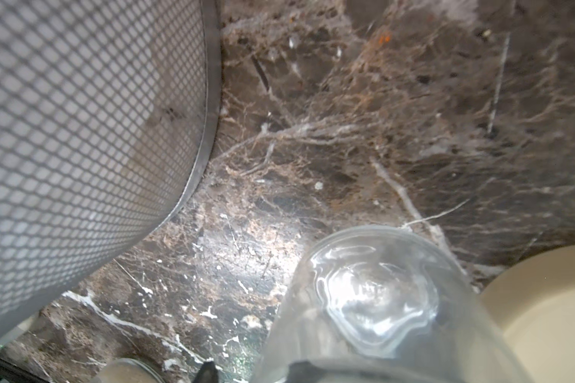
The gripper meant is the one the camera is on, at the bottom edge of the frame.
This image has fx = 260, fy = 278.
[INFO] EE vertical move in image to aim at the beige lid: up
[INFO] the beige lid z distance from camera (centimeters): 9.8
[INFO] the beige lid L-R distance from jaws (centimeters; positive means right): 11.4
